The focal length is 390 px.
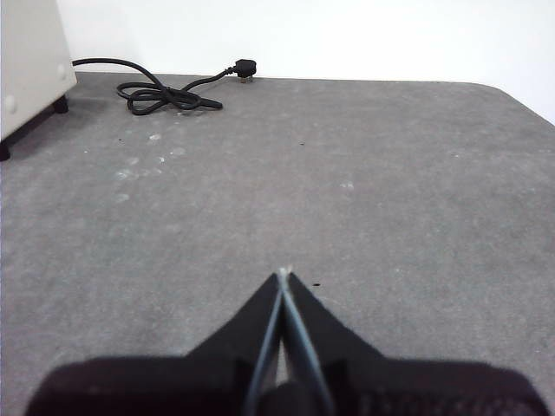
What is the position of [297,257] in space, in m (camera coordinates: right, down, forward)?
(0.011, 0.041, 0.311)

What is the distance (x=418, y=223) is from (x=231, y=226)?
6.61 inches

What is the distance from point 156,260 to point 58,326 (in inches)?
3.05

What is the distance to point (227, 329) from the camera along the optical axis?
0.089 meters

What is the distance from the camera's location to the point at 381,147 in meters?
0.484

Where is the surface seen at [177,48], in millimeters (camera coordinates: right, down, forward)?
(-185, -275, 680)

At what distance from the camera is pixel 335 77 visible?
716 mm

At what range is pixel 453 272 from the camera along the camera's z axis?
1.000 feet

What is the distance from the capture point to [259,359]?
0.079 m

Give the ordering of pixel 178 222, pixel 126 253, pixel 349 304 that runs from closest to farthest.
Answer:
pixel 349 304, pixel 126 253, pixel 178 222

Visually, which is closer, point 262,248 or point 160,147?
point 262,248

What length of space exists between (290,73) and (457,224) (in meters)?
0.461

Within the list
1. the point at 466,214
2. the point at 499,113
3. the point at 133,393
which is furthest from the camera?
the point at 499,113

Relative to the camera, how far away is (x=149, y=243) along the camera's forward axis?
31.8cm

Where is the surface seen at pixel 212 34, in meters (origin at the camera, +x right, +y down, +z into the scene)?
(-0.123, -0.294, 0.668)

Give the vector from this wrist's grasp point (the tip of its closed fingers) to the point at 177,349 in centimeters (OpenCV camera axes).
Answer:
(-6.5, 6.1, 10.5)

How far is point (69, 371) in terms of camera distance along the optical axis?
55 millimetres

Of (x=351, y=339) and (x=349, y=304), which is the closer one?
(x=351, y=339)

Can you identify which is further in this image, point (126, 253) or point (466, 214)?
point (466, 214)

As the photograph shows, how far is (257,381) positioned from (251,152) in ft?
1.294

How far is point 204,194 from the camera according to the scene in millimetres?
381

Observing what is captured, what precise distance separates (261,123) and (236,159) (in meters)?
0.109

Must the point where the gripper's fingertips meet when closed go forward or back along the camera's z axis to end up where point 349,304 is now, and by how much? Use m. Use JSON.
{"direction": "forward", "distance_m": 0.140}

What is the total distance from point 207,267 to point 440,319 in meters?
0.170

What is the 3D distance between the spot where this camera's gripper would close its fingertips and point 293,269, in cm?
16.8

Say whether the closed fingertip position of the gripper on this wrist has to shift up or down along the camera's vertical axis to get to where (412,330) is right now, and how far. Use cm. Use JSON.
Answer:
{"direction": "down", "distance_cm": 5.5}

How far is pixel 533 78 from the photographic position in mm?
721
